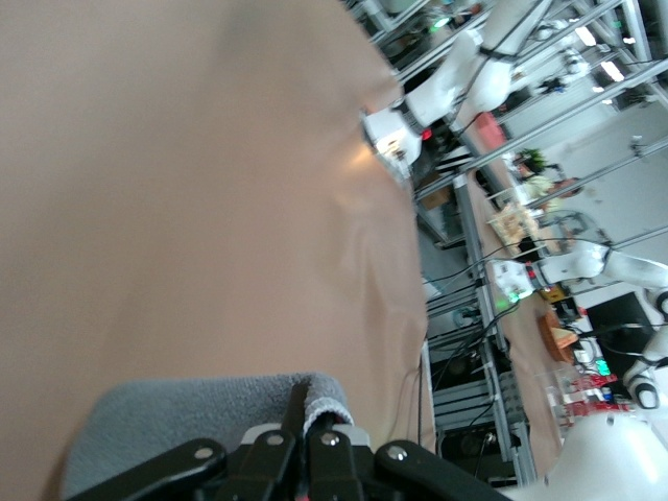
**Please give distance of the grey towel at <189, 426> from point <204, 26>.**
About 808 millimeters.

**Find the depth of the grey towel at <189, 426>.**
About 204 millimeters.

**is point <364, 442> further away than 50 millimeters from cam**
Yep.

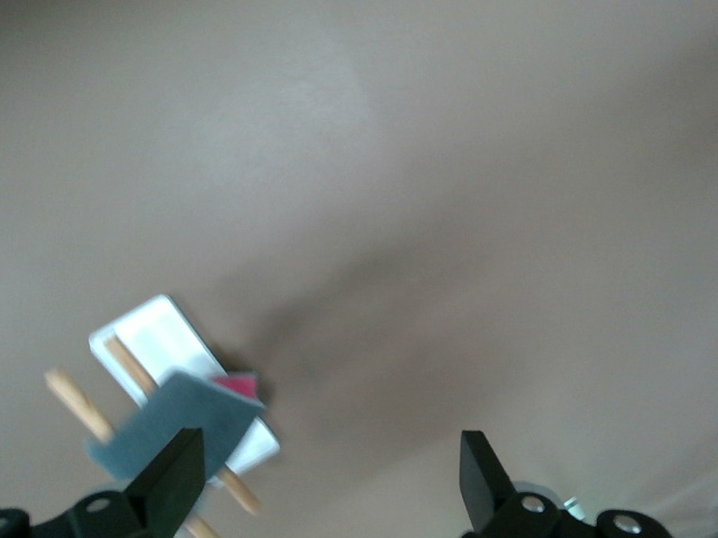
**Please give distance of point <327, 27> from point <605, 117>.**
About 338 millimeters.

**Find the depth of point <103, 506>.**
About 103 millimeters.

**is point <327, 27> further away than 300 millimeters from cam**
Yep.

